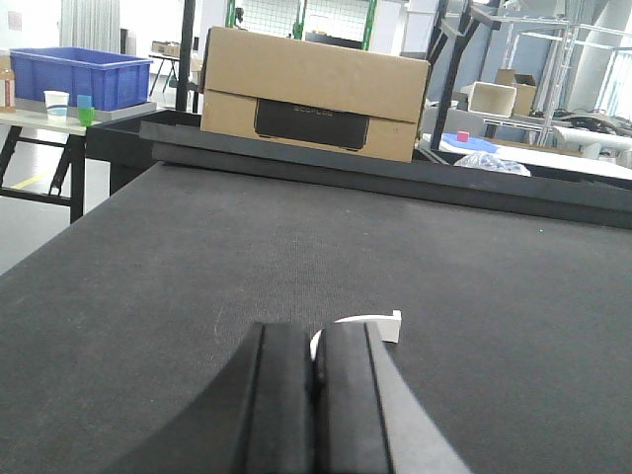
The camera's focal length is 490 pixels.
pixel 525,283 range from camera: 70.4 centimeters
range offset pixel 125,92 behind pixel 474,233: 85.3 centimeters
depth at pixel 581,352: 53.7 centimeters
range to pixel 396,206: 99.8 centimeters
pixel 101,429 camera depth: 33.3 centimeters
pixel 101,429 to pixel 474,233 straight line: 73.0 centimeters
